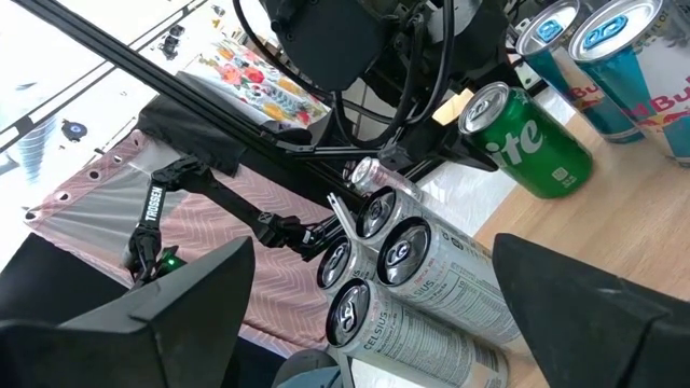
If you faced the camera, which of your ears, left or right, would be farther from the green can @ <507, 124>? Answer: right
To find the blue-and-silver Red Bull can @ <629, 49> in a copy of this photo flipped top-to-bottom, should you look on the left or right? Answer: right
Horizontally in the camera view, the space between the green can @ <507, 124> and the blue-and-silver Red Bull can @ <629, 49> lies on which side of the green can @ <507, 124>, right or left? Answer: right
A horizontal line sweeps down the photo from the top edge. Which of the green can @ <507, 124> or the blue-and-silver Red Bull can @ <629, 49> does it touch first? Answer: the blue-and-silver Red Bull can
